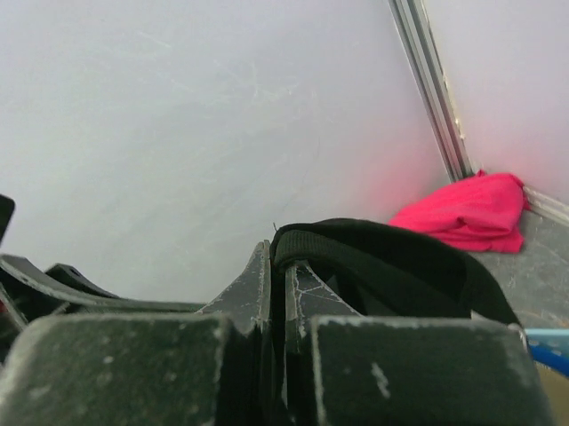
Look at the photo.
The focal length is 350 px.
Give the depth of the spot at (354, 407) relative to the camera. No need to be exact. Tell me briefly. In this image, the depth of the spot at (354, 407) is roughly 1 in.
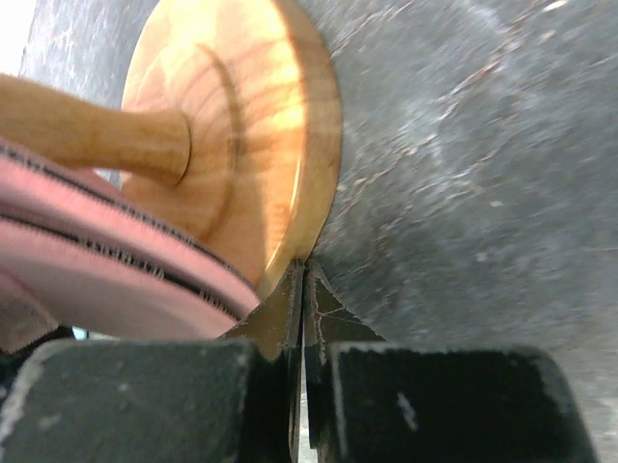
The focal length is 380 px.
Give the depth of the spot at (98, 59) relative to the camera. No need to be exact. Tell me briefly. In this image, the depth of the spot at (98, 59) is roughly 12 in.
